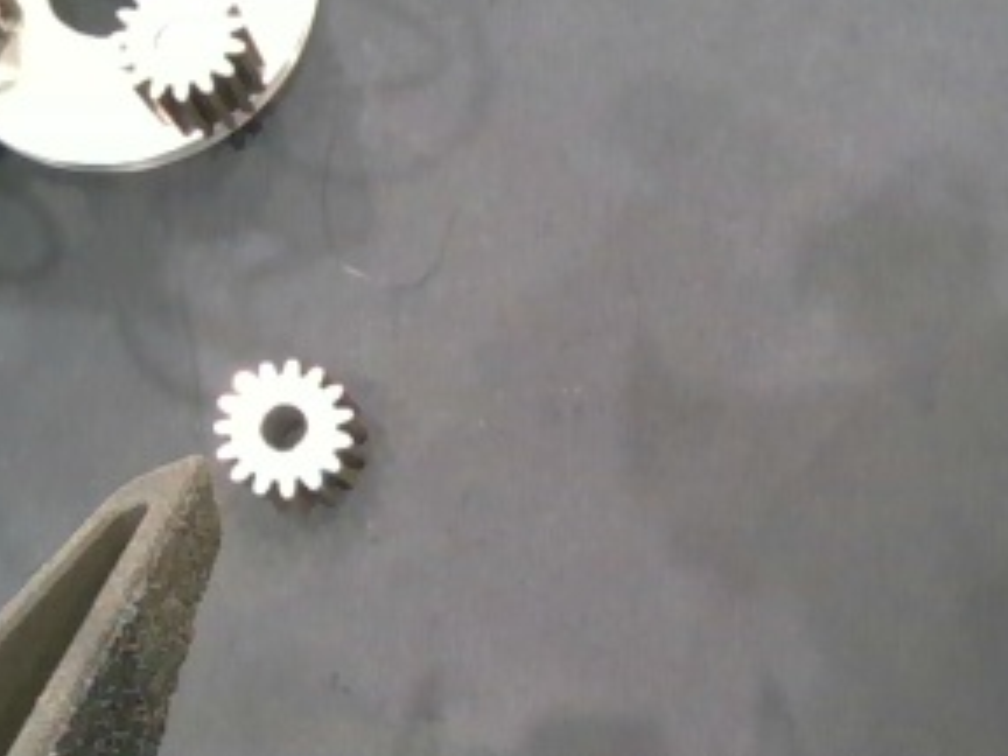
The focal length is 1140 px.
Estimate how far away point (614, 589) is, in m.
0.356
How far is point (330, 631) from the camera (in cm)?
35.7
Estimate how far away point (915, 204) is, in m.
0.367
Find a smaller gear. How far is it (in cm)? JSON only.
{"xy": [292, 425], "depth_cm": 35.5}
